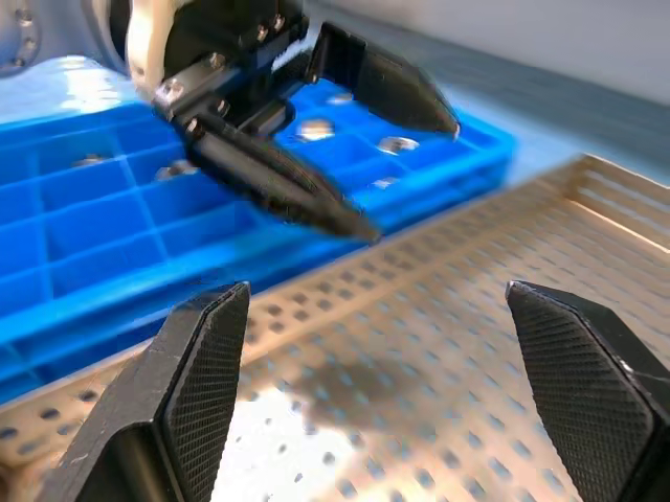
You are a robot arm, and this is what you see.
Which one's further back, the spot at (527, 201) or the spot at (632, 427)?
The spot at (527, 201)

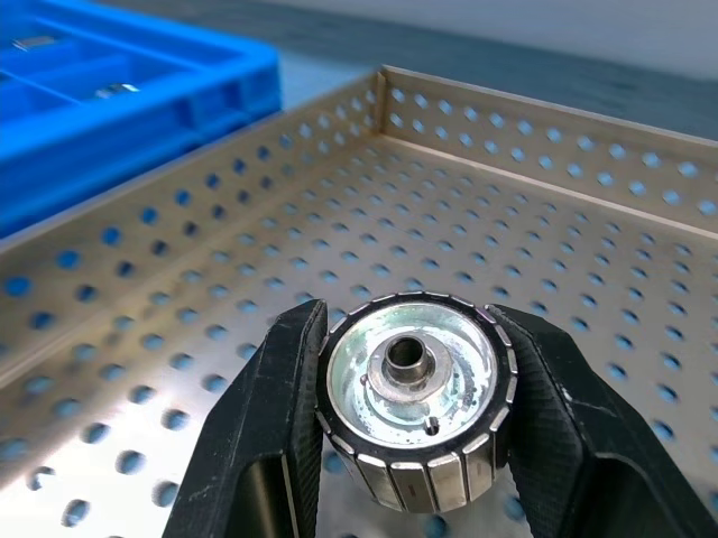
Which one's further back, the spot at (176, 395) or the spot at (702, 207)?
The spot at (702, 207)

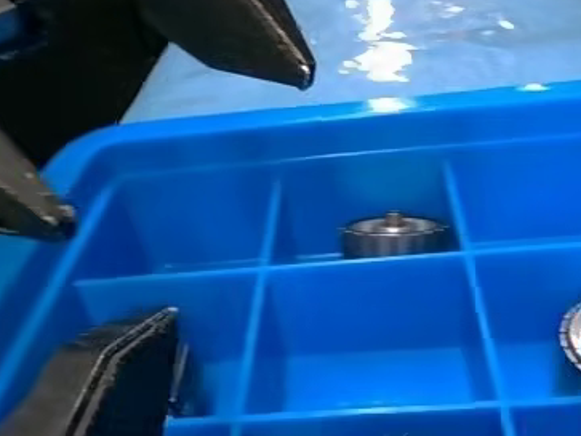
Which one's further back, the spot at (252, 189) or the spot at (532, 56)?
The spot at (532, 56)

